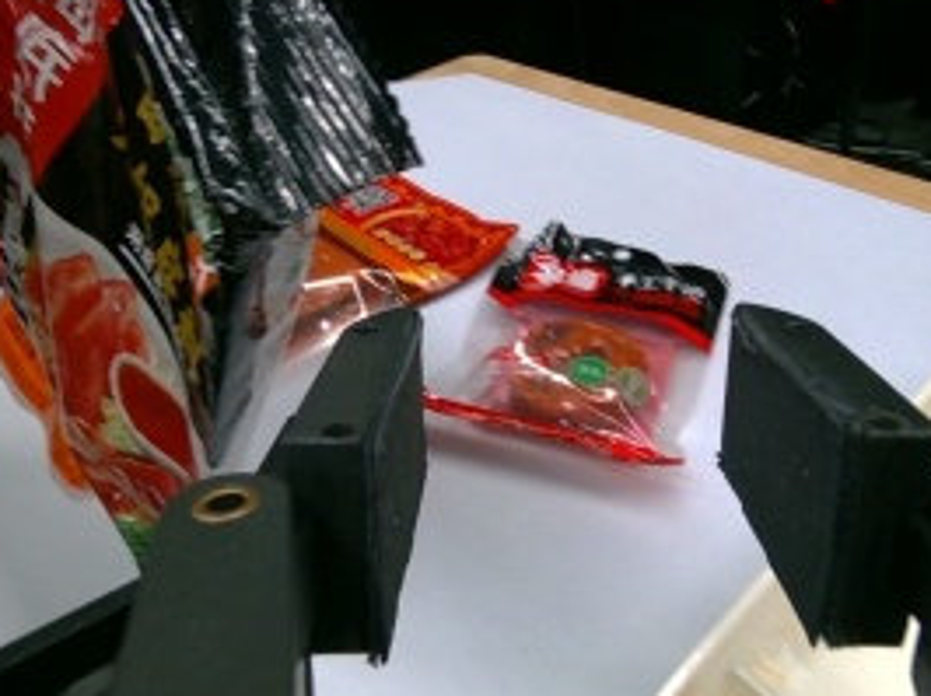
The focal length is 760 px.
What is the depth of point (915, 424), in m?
0.07
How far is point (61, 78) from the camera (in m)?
0.19
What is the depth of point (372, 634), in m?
0.07
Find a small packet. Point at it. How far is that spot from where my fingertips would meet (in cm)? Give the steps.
Where the fingertips would meet: at (573, 355), depth ≈ 11.2 cm
Small packet: at (593, 330), depth ≈ 34.9 cm
Forward = object depth - fingertip depth = 34.9 - 11.2 = 23.7 cm
Right of the fingertips ≈ 2.8 cm
Down from the fingertips ≈ 0.2 cm
Distance = sqrt(forward^2 + right^2 + down^2) = sqrt(23.7^2 + 2.8^2 + 0.2^2) = 23.9 cm
